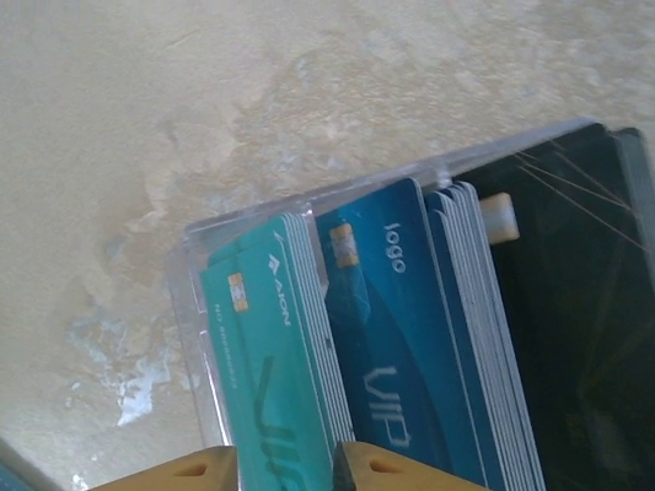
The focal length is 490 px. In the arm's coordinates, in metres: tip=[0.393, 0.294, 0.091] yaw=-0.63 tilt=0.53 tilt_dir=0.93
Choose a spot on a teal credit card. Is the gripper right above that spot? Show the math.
Teal credit card: at (284, 398)
Spot straight below the gripper: (289, 427)
Error right in the picture ≈ -0.001 m
Error up in the picture ≈ 0.007 m
Picture right, in the arm's axes = (cos(yaw), sin(yaw)) = (cos(-0.63), sin(-0.63)) = (0.808, -0.589)
Picture up, in the arm's axes = (-sin(yaw), cos(yaw)) = (0.589, 0.808)
Move = error right × picture right + error up × picture up = -0.001 × (0.808, -0.589) + 0.007 × (0.589, 0.808) = (0.003, 0.006) m
Goal = tip + move = (0.393, 0.294) + (0.003, 0.006) = (0.396, 0.300) m
Length of the move = √(0.003² + 0.006²) = 0.007 m
Lined up (within 0.02 m)? 0.007 < 0.02, so yes
